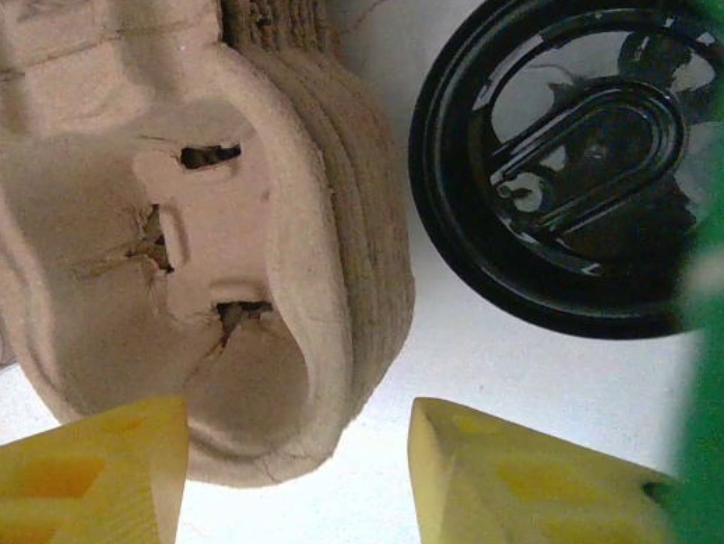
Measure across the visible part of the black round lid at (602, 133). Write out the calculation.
Real size ≈ 7.0 cm
Edge pixels: (417, 107), (713, 150)
Size in pixels = √((713 - 417)² + (150 - 107)²) = 299 px
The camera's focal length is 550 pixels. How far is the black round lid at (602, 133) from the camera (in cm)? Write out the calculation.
Depth = focal length × real size / size in pixels = 550 × 7.0 / 299 = 12.9 cm
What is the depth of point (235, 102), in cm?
12.0
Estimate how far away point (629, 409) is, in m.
0.174
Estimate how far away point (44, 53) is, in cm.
13.9
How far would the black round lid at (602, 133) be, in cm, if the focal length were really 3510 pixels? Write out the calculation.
Depth = focal length × real size / size in pixels = 3510 × 7.0 / 299 = 82.2 cm
